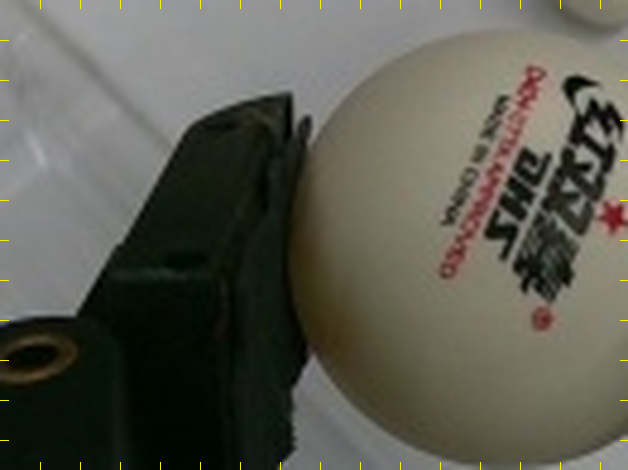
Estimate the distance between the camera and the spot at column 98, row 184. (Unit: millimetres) 287 mm.
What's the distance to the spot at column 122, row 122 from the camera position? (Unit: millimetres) 294 mm.
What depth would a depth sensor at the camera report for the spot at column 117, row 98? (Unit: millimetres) 296 mm.
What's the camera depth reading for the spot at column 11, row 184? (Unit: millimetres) 289 mm.
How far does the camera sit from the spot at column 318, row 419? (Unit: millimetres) 262 mm.
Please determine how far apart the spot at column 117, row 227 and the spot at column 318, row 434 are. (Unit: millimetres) 77 mm.
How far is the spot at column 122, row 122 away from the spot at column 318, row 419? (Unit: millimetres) 100 mm.
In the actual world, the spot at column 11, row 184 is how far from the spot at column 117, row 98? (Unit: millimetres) 37 mm.
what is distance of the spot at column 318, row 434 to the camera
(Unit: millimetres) 261 mm.
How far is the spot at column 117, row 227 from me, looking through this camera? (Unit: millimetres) 283 mm.
